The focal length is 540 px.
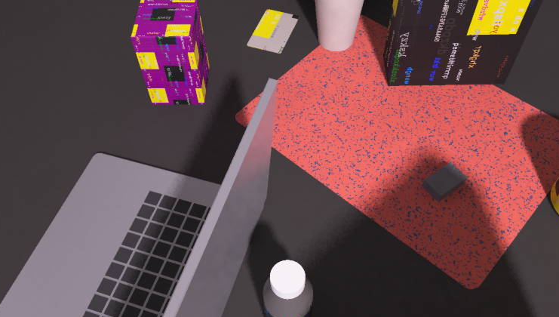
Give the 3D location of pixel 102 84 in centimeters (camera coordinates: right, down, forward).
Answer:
(-24.9, -10.5, 75.4)

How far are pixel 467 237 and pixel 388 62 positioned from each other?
26.2 cm

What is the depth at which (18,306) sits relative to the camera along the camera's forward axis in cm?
55.7

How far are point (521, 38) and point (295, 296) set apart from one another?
0.444m

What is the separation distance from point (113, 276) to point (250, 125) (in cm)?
25.9

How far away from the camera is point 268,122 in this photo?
48.3 cm

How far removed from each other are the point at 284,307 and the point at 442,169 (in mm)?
283

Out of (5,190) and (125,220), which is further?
(5,190)

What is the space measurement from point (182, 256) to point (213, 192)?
3.45 inches

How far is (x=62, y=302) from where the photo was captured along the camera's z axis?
0.559 metres

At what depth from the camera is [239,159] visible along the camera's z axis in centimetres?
41.3

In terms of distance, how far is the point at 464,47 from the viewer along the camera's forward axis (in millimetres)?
680

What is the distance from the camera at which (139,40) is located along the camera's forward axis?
63.4cm

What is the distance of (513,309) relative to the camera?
1.829 feet

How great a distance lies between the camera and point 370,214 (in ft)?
2.049

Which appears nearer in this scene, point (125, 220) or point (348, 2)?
point (125, 220)

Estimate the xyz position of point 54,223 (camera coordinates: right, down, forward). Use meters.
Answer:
(-0.258, 0.074, 0.614)

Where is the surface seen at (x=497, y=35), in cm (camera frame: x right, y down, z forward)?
(26.8, -15.1, 66.5)

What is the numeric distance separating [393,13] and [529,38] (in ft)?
0.776

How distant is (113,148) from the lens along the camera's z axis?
27.11 inches
